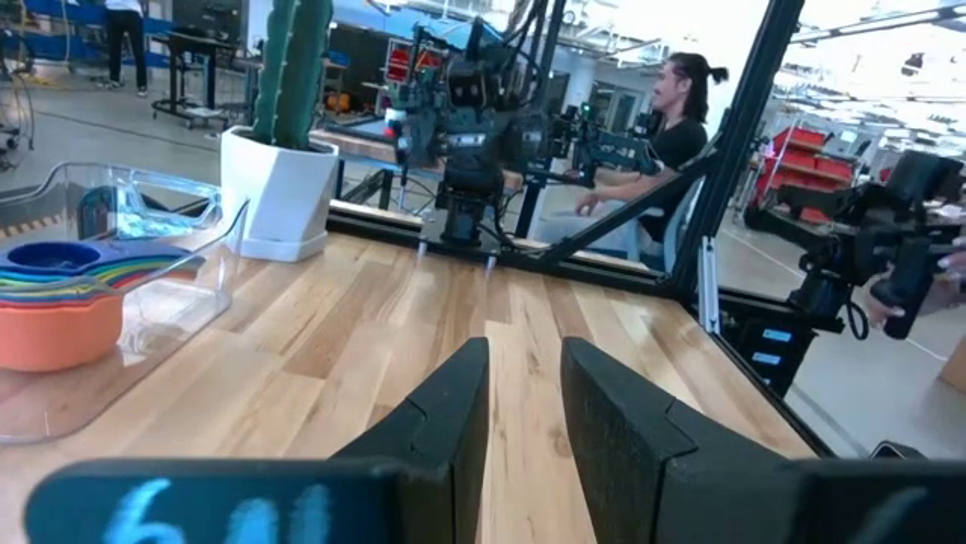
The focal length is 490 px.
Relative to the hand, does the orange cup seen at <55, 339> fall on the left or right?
left

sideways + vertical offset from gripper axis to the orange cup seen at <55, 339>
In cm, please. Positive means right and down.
(-30.4, 9.7)

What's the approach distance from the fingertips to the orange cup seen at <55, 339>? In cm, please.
19.7

